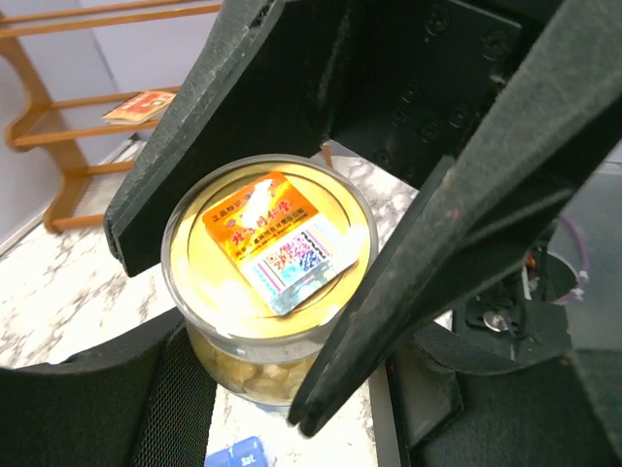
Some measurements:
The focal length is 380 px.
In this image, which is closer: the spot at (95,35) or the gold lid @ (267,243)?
gold lid @ (267,243)
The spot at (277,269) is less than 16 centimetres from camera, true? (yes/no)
Yes
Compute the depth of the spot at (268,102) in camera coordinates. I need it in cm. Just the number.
9
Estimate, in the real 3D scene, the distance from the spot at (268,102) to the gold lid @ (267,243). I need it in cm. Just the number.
4
